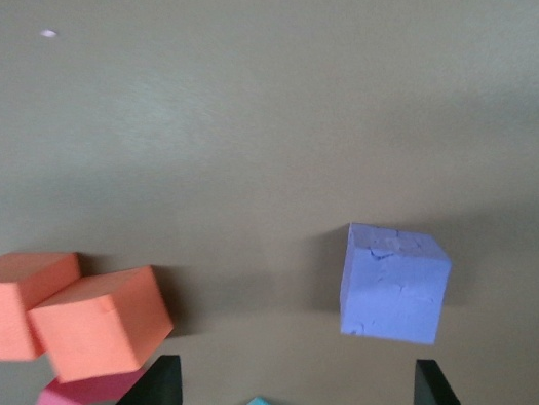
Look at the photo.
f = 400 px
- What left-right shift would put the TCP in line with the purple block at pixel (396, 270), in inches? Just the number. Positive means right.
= 2.2
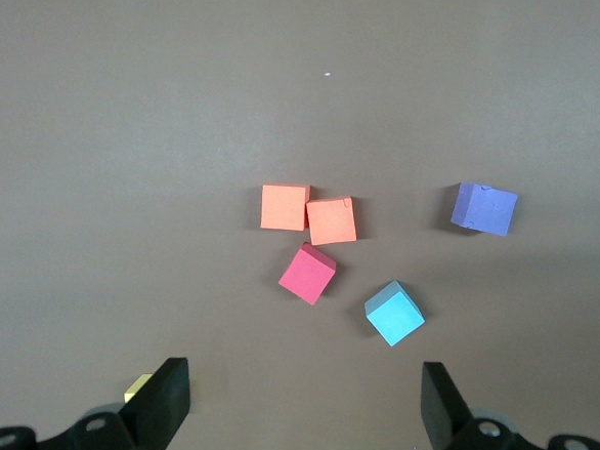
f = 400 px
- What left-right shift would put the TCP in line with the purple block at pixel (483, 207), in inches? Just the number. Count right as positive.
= 8.5
